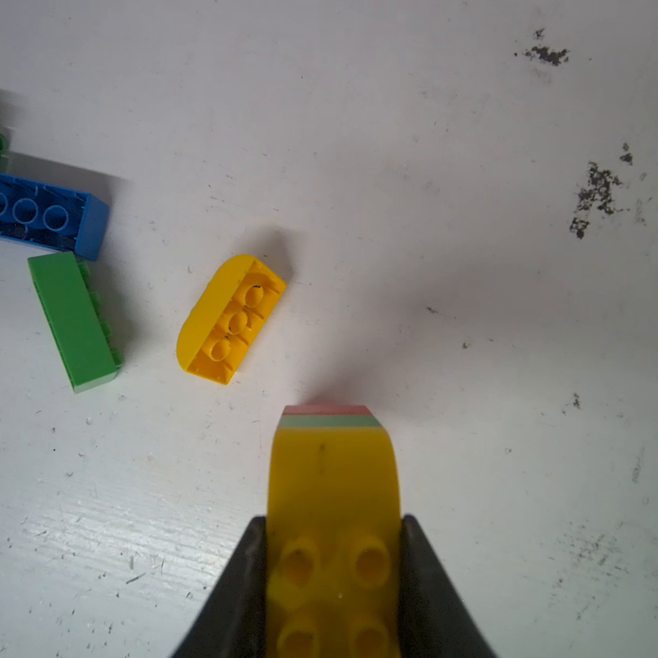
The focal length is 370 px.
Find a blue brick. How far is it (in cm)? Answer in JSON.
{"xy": [16, 209], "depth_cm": 19.5}
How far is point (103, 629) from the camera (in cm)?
20.7
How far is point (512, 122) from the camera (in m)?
0.237
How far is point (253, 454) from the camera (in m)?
0.216
